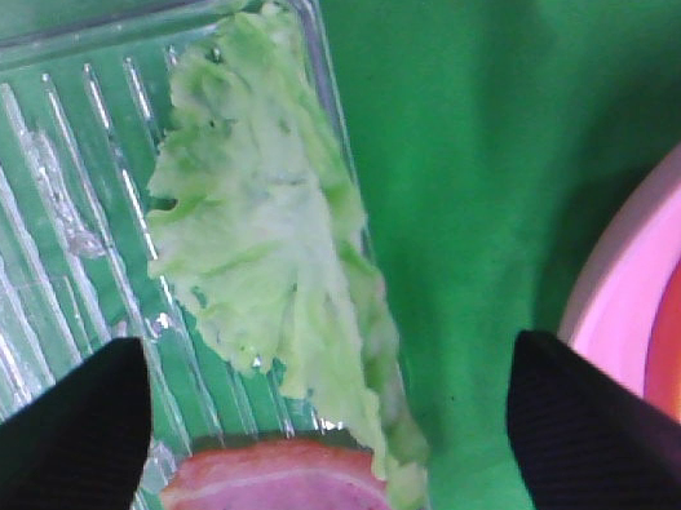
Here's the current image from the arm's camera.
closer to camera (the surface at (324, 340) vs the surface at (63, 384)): the surface at (63, 384)
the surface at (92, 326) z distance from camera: 19.1 centimetres
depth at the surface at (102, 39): 15.7 centimetres
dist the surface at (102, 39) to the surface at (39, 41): 1.6 centimetres
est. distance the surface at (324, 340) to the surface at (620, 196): 8.9 centimetres
